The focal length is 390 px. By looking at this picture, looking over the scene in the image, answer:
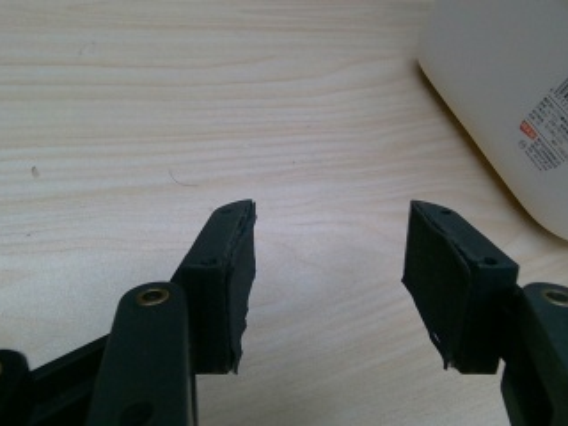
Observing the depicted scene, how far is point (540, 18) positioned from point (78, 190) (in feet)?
0.653

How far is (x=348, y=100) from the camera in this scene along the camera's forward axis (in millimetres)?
215

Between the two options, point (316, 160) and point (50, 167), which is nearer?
point (50, 167)

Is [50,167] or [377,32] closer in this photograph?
[50,167]

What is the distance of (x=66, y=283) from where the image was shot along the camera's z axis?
0.132 metres

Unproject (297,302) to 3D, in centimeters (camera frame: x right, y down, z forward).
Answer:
(0.5, 3.3, 14.2)

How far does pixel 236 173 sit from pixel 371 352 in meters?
0.092

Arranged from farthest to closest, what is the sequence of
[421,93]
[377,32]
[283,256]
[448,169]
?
[377,32] > [421,93] > [448,169] > [283,256]

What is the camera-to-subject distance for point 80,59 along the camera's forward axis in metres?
0.193

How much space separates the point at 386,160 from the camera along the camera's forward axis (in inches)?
7.61

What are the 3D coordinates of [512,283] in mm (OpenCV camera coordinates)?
(44, 14, 72)

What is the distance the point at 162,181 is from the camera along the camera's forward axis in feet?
0.529

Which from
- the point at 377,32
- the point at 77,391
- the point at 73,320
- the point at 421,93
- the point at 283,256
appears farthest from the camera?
the point at 377,32

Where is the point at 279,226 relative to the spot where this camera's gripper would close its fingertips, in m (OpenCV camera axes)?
(-0.017, -0.001, 0.048)

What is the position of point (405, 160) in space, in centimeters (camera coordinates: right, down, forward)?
(6.3, -2.7, 19.6)

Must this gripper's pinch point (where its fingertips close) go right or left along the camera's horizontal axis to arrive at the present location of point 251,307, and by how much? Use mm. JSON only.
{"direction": "left", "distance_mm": 26}

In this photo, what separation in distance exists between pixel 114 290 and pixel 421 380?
0.366ft

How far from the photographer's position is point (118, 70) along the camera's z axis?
19.4 centimetres

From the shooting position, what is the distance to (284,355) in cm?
13.0

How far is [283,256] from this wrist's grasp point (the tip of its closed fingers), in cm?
4.4

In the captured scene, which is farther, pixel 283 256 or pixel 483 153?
pixel 483 153

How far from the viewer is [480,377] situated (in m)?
0.137

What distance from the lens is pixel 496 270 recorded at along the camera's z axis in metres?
0.071

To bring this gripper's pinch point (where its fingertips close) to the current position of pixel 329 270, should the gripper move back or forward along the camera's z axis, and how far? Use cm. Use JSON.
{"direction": "forward", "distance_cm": 4.0}

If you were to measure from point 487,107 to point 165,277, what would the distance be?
0.553 ft

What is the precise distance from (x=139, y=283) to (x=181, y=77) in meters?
0.114

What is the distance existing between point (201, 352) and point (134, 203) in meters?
0.093
